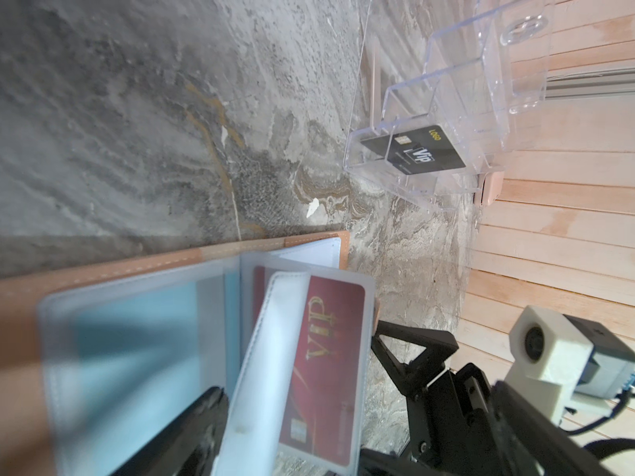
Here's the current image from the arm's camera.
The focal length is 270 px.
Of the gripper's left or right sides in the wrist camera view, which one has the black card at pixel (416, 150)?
Right.
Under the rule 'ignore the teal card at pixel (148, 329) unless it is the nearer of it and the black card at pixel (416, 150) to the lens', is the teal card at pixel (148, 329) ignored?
No.
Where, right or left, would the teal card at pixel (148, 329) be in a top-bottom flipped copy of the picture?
Left.
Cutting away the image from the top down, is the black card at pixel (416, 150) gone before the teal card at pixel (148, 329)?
Yes.
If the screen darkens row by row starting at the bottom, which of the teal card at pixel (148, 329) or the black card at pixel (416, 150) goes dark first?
The teal card.
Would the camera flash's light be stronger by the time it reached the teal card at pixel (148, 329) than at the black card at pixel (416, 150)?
Yes.
